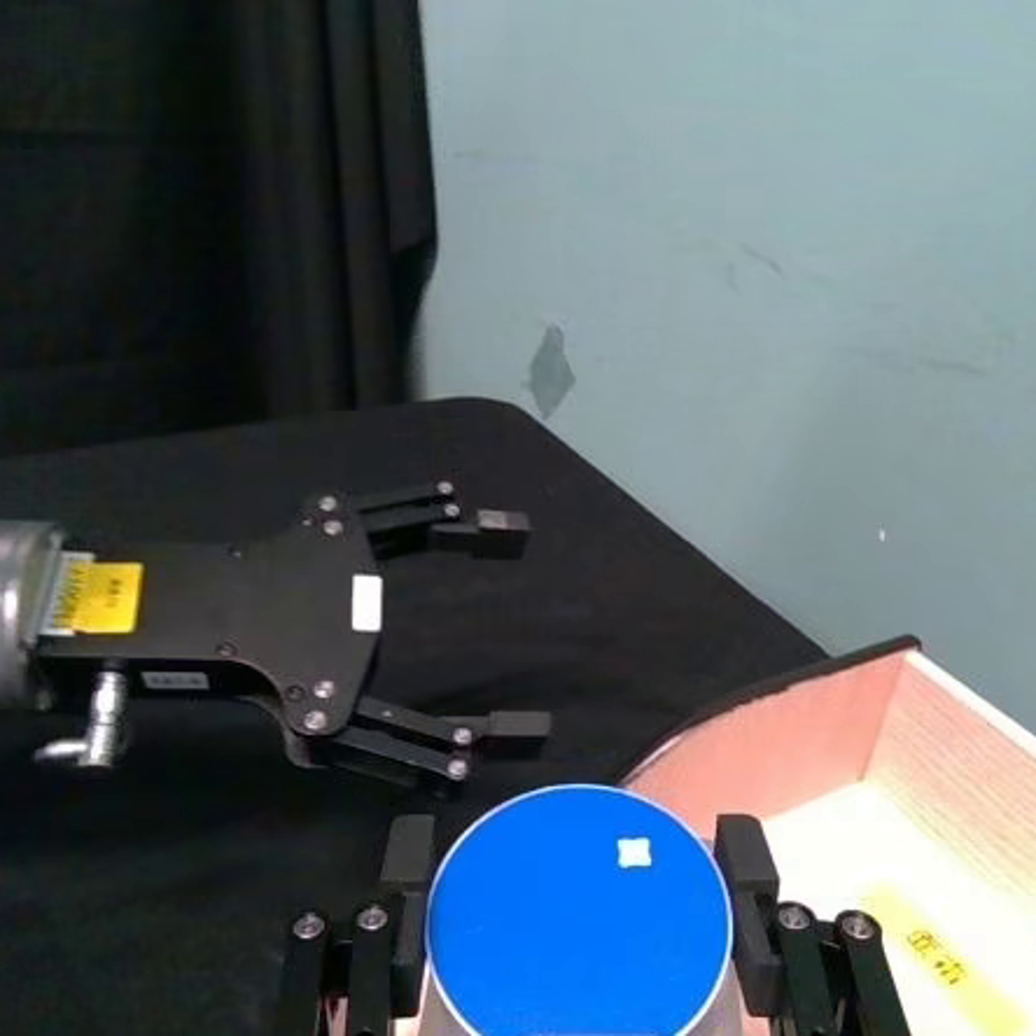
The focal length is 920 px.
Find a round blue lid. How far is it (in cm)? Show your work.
Position in the image: (603, 887)
Opposite edges: (427, 919), (728, 907)
Size in pixels = √((728 - 427)² + (919 - 907)²) = 301 px
Real size ≈ 4.6 cm
Depth = focal length · real size / size in pixels = 920 · 4.6 / 301 = 14.1 cm
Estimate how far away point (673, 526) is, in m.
0.62
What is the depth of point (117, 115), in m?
0.73
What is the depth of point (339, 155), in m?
0.81
